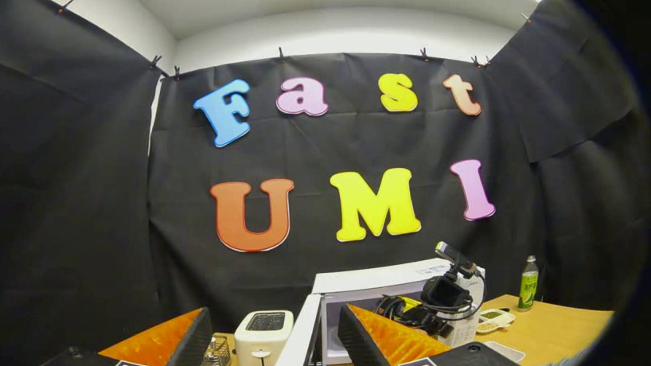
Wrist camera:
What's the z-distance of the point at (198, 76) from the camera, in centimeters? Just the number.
101.1

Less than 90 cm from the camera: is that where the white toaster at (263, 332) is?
yes

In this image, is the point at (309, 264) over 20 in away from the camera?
yes

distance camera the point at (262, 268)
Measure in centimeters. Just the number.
79.5

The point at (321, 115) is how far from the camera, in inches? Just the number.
40.1

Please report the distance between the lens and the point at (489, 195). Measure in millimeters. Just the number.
927

